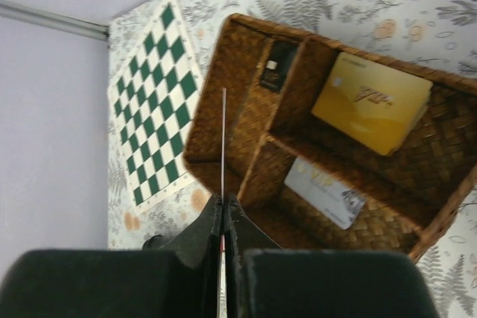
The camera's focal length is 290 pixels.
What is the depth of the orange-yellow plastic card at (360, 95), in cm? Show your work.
Real size ~ 8.8 cm
Edges: (327, 79), (415, 123)
Size in pixels = sqrt((415 - 327)**2 + (123 - 79)**2) = 98 px
Depth = focal length * real size / size in pixels = 290 * 8.8 / 98 = 26.0 cm
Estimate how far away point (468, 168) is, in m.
0.226
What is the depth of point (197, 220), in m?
0.102
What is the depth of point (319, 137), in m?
0.313
